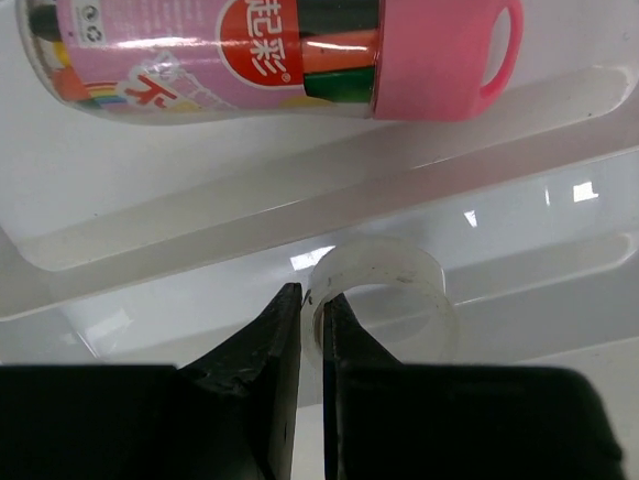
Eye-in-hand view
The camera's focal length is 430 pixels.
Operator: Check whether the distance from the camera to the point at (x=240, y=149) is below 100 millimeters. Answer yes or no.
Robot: No.
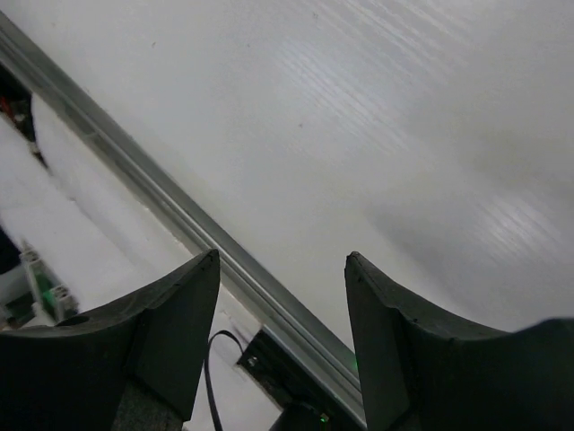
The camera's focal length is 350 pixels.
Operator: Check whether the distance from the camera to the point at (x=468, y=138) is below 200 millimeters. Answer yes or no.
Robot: Yes.
